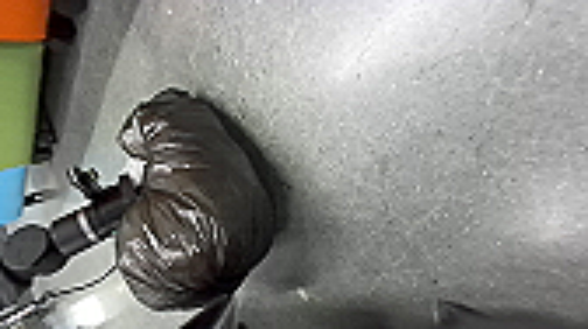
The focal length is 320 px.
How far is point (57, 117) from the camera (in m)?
1.048
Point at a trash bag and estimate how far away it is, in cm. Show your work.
Location: (194, 236)
Edges: (138, 201), (267, 201)
Span in pixels = 267 - 138 = 129 px
Real span ≈ 14.5 cm
Depth = focal length * real span / span in pixels = 320 * 14.5 / 129 = 36.0 cm
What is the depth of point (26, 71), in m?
0.721
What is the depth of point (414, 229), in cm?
34.3
